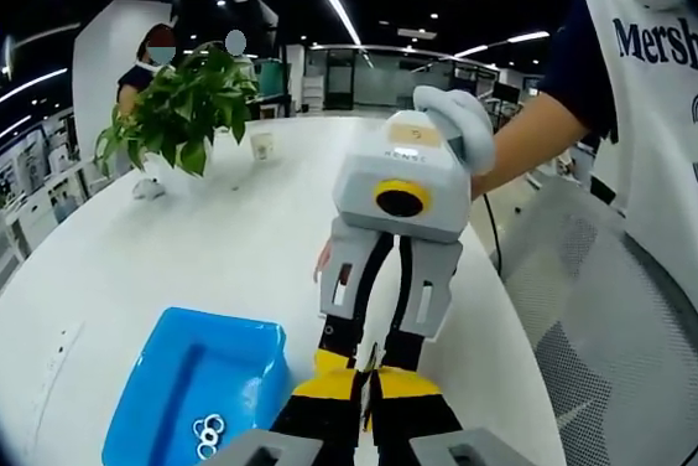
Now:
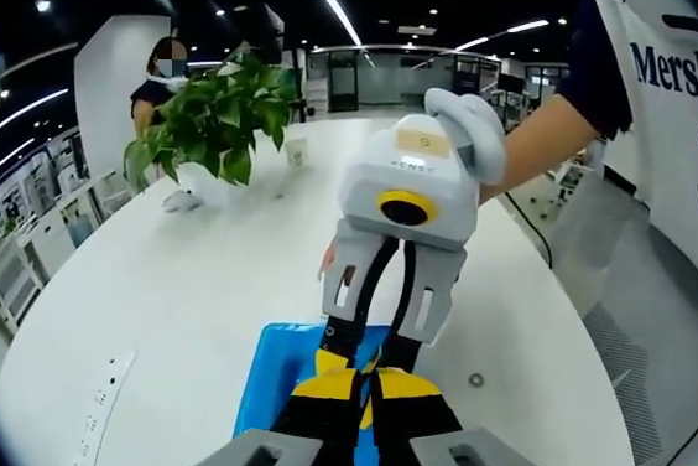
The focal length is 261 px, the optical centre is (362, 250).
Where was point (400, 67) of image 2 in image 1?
[398, 70]
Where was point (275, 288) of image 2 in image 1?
[202, 278]
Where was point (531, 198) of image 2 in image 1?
[515, 208]
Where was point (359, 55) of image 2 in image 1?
[358, 54]
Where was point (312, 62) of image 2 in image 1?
[311, 59]
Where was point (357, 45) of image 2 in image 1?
[356, 44]
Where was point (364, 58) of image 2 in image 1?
[363, 58]
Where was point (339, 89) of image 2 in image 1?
[335, 88]
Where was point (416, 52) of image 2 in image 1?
[415, 56]
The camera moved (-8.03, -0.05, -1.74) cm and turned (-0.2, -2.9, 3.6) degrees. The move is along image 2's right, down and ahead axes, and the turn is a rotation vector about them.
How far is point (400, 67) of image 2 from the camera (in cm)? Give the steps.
Same point in image 1: (398, 70)
Lens distortion: too large to triangulate
Depth by eye ≈ 491.8 cm
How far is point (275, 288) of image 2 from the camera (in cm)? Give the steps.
Same point in image 1: (202, 278)
Lens distortion: too large to triangulate
Depth by eye ≈ 32.2 cm
